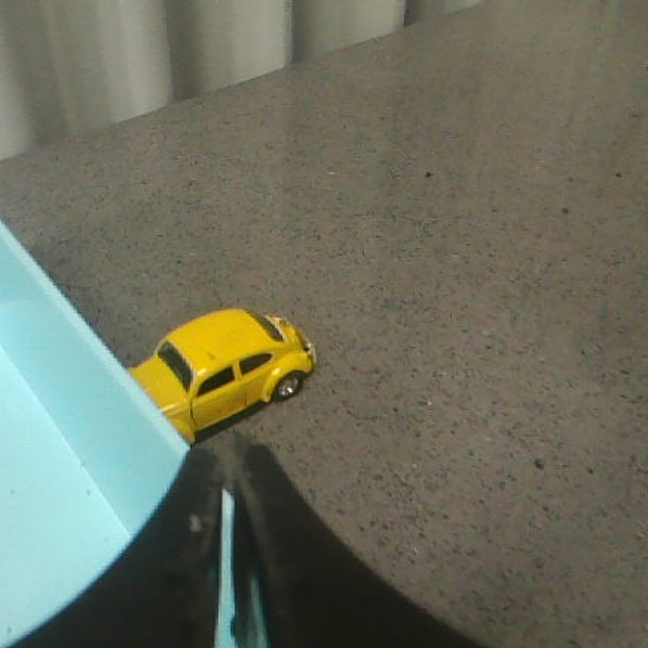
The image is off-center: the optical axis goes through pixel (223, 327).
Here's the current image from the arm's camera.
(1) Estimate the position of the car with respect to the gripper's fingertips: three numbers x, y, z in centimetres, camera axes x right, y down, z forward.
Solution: (0.4, -1.8, 21.5)
